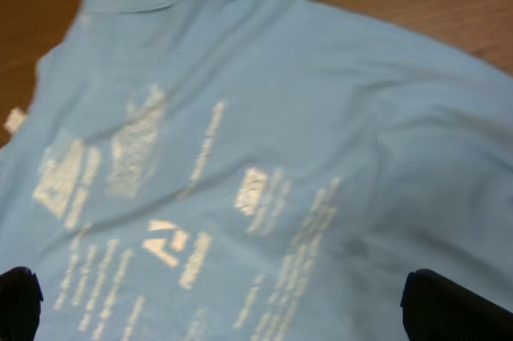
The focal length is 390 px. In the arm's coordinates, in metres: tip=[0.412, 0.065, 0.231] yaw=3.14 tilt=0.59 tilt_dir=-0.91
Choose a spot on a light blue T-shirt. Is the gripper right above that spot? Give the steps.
Light blue T-shirt: pixel (267, 154)
Going straight down, the gripper lands at: (335, 198)
Offset right in the picture ~ -0.057 m
Offset up in the picture ~ 0.035 m
Picture right, in the arm's axes = (cos(yaw), sin(yaw)) = (cos(3.14), sin(3.14)) = (-1.000, 0.002)
Picture up, in the arm's axes = (-sin(yaw), cos(yaw)) = (-0.002, -1.000)
Move = offset right * picture right + offset up * picture up = -0.057 * (-1.000, 0.002) + 0.035 * (-0.002, -1.000) = (0.057, -0.035) m
Target = tip + move = (0.412, 0.065) + (0.057, -0.035) = (0.469, 0.030) m
Length of the move = sqrt(0.057**2 + (-0.035)**2) = 0.067 m
Lined up (within 0.02 m)? 0.067 >= 0.02, so no
